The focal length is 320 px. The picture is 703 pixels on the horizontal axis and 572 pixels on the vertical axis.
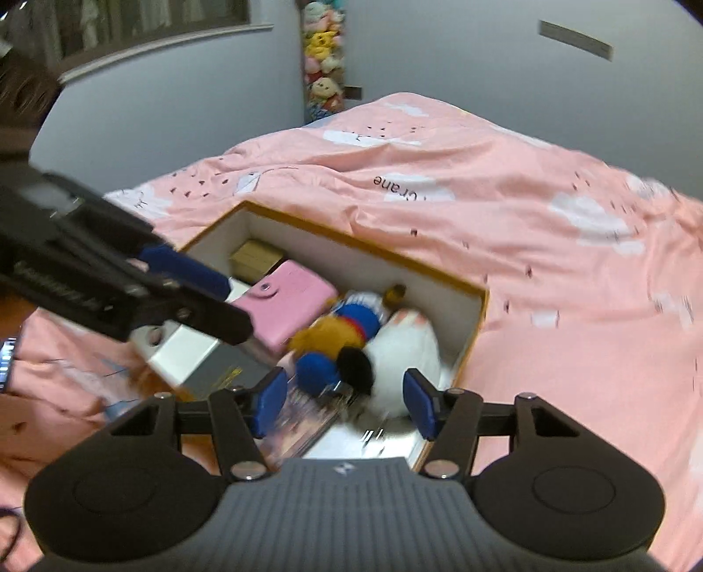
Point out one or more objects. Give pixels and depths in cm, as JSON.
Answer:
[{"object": "printed booklet", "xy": [299, 418], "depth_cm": 30.6}, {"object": "black ear", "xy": [356, 369], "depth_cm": 29.0}, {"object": "white flat box", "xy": [185, 348], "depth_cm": 34.8}, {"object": "pink snap-button wallet", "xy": [288, 306], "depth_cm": 35.0}]

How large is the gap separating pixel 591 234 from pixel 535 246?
172mm

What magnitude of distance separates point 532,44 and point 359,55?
42.70 inches

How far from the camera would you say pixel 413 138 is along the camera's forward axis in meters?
0.677

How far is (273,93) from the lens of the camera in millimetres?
1715

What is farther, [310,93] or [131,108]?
[310,93]

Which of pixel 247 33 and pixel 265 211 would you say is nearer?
pixel 265 211

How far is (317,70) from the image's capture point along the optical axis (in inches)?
68.32

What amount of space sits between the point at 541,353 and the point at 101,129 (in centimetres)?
159.9

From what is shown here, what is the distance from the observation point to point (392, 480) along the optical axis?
52mm

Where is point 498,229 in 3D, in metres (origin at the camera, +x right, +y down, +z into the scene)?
(0.243, -0.104, 0.477)

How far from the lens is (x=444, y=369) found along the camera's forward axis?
0.351 meters

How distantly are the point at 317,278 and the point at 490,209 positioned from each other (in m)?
0.325

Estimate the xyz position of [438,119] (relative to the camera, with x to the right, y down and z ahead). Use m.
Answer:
(0.296, -0.554, 0.908)

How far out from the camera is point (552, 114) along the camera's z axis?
4.404 feet

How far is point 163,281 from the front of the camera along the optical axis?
4.97 inches

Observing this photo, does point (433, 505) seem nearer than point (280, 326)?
Yes

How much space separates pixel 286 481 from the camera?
0.053m
